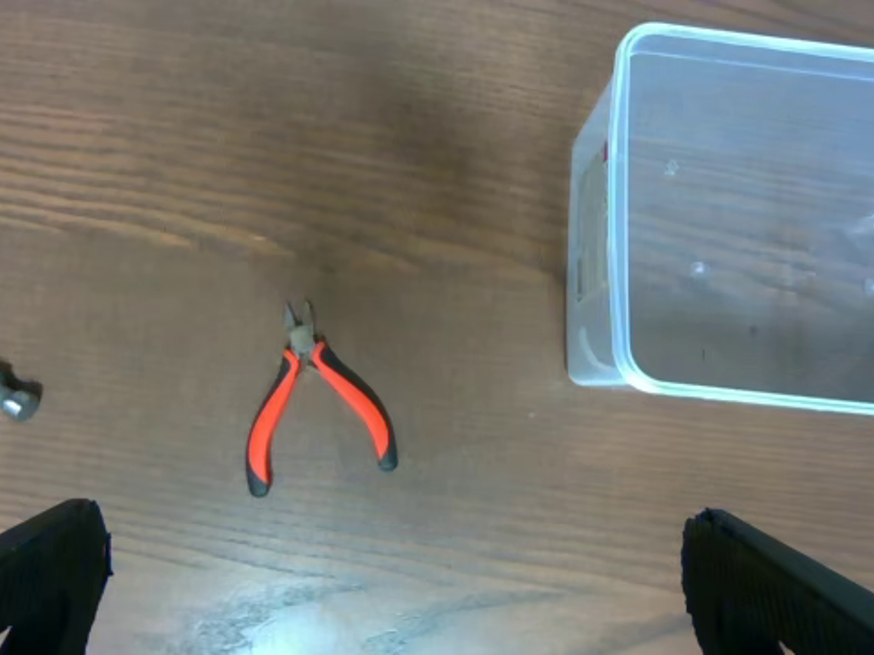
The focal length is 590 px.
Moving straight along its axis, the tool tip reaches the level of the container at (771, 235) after 0.302 metres.
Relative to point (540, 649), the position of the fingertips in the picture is higher.
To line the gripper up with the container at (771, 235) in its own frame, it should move 0.245 metres to the right and 0.043 metres down.
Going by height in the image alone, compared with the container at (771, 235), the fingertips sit lower.
